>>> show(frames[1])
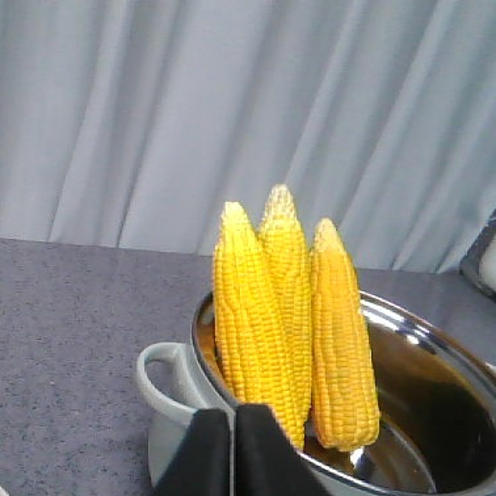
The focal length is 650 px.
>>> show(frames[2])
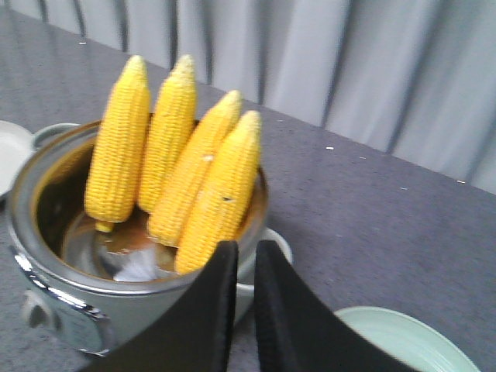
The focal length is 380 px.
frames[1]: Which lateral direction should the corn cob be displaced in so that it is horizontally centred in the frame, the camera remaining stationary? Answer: left
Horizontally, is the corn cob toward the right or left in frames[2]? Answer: left
